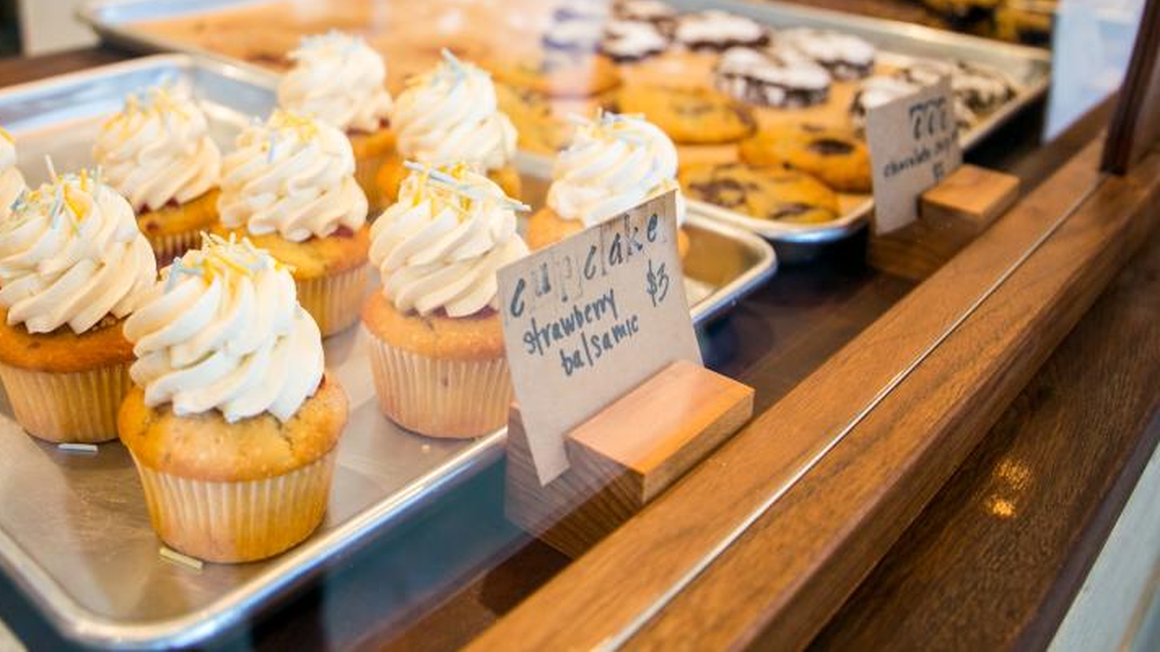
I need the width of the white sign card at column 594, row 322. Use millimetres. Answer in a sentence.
In reality, the white sign card at column 594, row 322 is 90 millimetres wide.
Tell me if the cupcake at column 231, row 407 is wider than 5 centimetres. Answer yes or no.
Yes.
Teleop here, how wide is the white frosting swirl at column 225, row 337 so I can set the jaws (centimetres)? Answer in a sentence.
The width across the white frosting swirl at column 225, row 337 works out to 6.0 centimetres.
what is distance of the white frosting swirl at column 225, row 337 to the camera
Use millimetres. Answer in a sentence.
The range from the camera to the white frosting swirl at column 225, row 337 is 547 millimetres.
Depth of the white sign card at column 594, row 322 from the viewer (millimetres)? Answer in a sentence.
From the viewpoint of this photo, the white sign card at column 594, row 322 is 540 millimetres away.
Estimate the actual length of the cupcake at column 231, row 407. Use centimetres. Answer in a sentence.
In real life, the cupcake at column 231, row 407 is about 9.9 centimetres long.
